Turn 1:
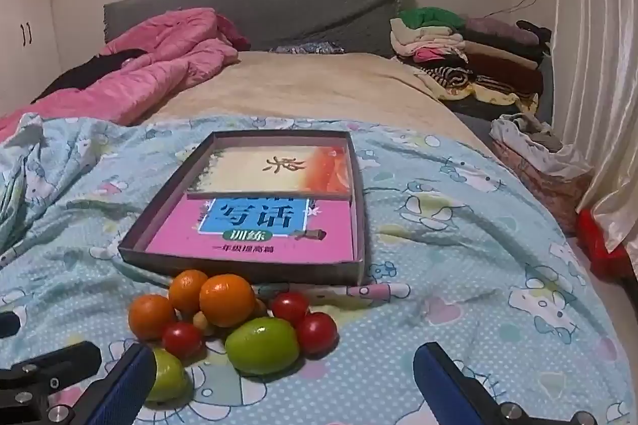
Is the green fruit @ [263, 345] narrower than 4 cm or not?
No.
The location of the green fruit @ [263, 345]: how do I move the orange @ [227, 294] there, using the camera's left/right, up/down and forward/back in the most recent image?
Right 2.6 cm, then down 3.4 cm, then back 1.0 cm.
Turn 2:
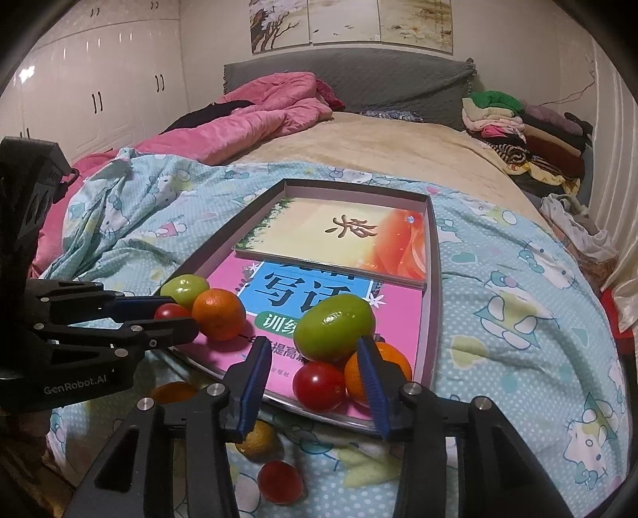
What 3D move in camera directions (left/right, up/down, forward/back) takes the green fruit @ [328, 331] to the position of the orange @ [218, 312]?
Left 7.7 cm, then up 0.8 cm, then forward 1.9 cm.
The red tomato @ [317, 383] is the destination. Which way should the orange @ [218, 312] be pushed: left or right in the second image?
Right.
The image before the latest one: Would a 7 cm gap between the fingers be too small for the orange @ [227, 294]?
No.
